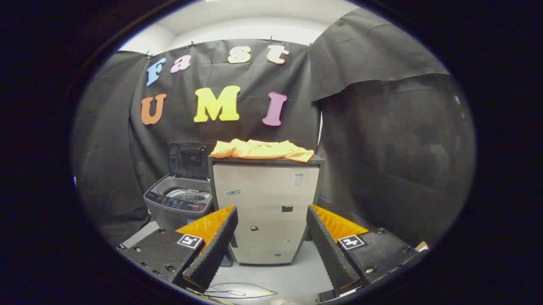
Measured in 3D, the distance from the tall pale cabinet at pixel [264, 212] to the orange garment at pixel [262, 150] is 263 mm.
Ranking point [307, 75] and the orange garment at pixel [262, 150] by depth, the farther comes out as point [307, 75].
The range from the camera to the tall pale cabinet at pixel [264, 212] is 455 mm.
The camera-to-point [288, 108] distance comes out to 1001 mm.
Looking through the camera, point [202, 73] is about 803 mm away.
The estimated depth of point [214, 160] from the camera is 400 mm.
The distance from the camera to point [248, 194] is 430 mm.
